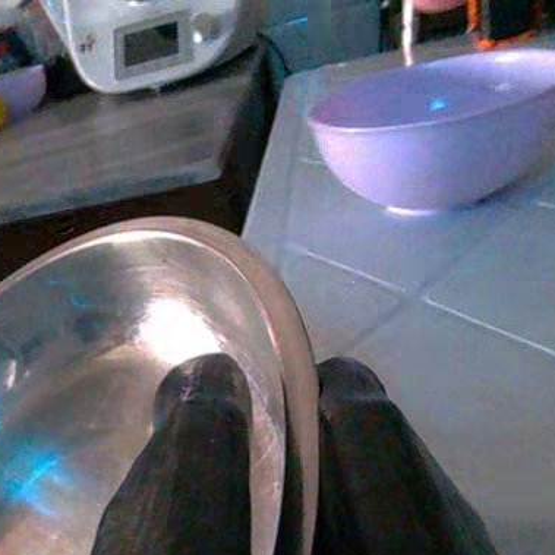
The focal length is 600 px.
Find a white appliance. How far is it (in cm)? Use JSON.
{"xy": [128, 44], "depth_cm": 86.5}
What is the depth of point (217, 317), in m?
0.141
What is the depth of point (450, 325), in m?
0.246
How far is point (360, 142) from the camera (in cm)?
31.0
